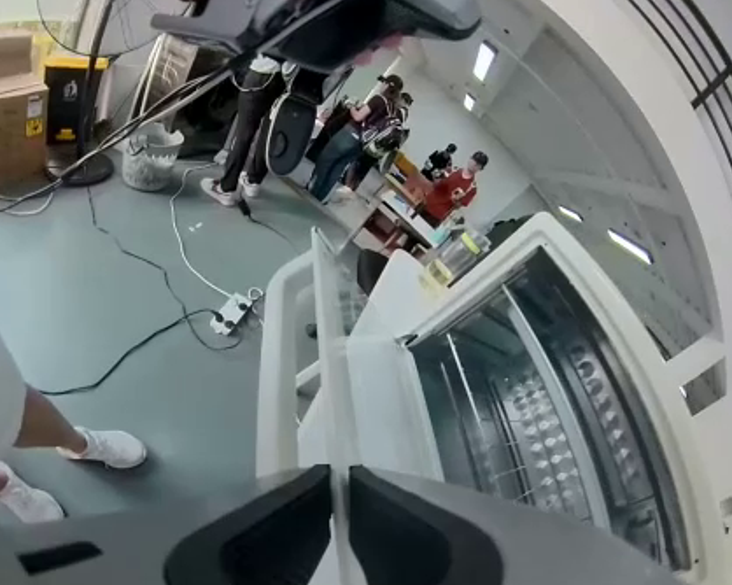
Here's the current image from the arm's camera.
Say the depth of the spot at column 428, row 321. Its depth is about 0.350m.
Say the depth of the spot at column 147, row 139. Its depth is about 1.219m.
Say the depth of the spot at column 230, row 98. Its depth is about 1.652m.
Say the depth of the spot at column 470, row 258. Its depth is about 0.584m.
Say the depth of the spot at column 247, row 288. Its depth is about 1.241m.
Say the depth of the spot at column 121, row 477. Its depth is about 0.454m.
